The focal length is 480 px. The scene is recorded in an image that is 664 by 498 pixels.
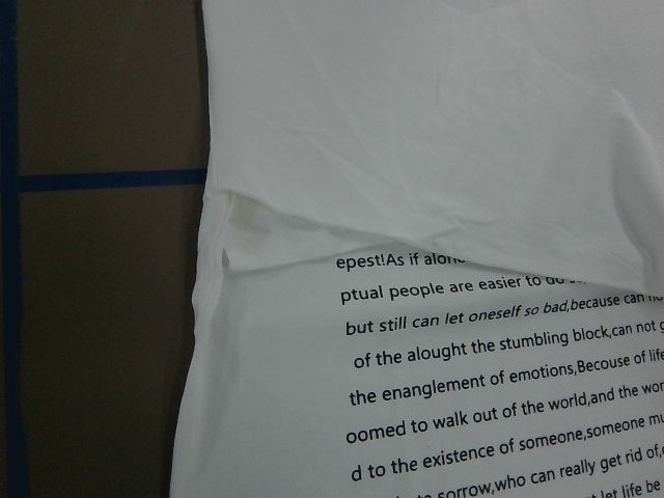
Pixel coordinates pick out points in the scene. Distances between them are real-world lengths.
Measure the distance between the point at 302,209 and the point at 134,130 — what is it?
117 millimetres

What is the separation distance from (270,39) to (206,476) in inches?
11.10

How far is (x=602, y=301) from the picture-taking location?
0.361 meters

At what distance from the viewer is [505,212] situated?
1.169 ft

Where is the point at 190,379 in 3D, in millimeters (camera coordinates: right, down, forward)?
(-84, 75, 286)

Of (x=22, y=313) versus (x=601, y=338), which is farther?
(x=601, y=338)

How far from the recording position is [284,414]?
0.956 ft

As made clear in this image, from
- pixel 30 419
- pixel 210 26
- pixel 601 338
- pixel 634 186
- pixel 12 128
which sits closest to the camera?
pixel 30 419

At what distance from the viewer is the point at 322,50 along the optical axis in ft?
1.114

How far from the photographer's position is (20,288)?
27.7cm

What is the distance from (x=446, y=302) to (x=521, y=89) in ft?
0.595

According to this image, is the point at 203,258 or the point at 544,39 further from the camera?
the point at 544,39

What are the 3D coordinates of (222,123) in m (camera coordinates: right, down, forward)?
(-0.072, -0.084, 0.317)

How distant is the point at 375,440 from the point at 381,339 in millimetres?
62

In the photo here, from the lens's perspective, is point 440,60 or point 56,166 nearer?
point 56,166

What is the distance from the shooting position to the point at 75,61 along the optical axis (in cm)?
30.4

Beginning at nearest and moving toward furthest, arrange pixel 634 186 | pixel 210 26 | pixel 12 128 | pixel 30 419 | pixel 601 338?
pixel 30 419
pixel 12 128
pixel 210 26
pixel 601 338
pixel 634 186

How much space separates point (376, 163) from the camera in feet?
1.109

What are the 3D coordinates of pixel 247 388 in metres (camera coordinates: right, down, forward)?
(-0.051, 0.082, 0.291)

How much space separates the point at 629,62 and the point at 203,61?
1.152 feet

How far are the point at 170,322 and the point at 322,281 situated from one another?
0.096m

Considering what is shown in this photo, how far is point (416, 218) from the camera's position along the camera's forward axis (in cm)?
33.9

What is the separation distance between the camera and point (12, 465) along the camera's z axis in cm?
26.0
